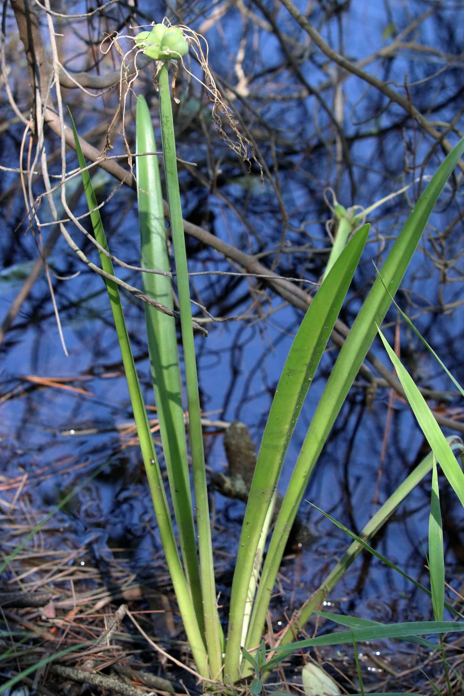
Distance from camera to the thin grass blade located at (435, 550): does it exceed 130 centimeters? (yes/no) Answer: no
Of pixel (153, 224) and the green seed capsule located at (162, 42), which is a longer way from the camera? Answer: pixel (153, 224)
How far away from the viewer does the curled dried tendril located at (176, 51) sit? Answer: 58.6 centimeters
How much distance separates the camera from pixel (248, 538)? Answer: 71.1 centimeters
